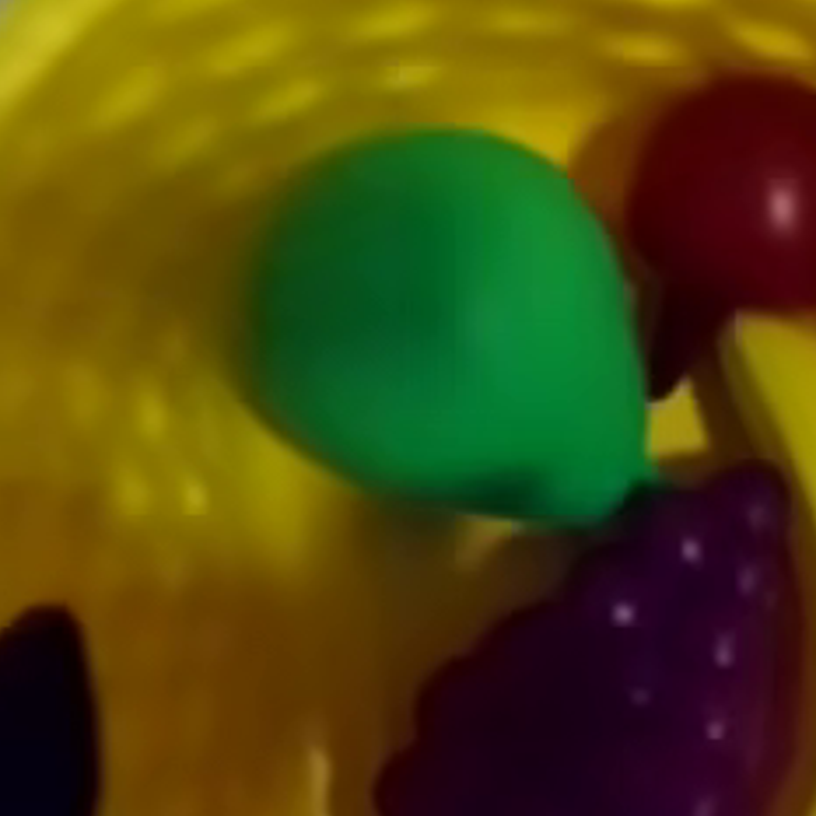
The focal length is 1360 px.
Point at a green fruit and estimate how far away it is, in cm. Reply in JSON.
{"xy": [443, 369], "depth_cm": 23.2}
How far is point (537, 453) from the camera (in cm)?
23.7
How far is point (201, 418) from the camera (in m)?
0.254
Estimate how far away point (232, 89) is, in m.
0.234
